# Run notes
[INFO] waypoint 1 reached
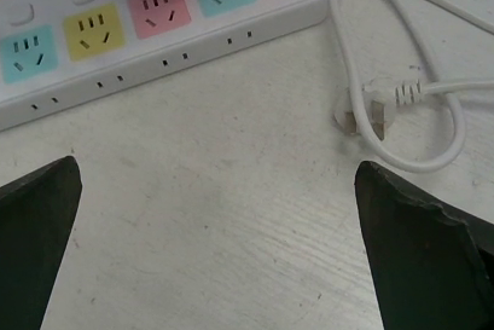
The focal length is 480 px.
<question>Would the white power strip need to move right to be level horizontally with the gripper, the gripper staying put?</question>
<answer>yep</answer>
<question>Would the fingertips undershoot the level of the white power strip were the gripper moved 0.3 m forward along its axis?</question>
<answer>nope</answer>
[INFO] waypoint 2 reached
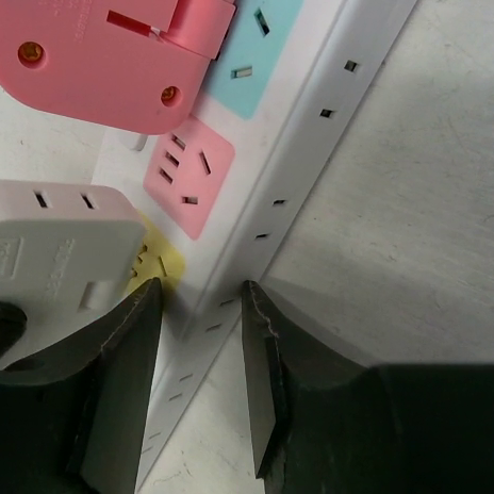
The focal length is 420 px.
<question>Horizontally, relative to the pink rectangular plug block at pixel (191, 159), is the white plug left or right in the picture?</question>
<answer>left</answer>
